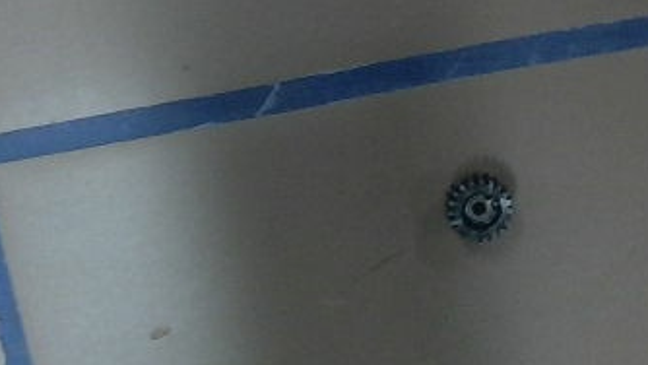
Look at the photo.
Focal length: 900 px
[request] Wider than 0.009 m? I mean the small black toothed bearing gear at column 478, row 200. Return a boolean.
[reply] true
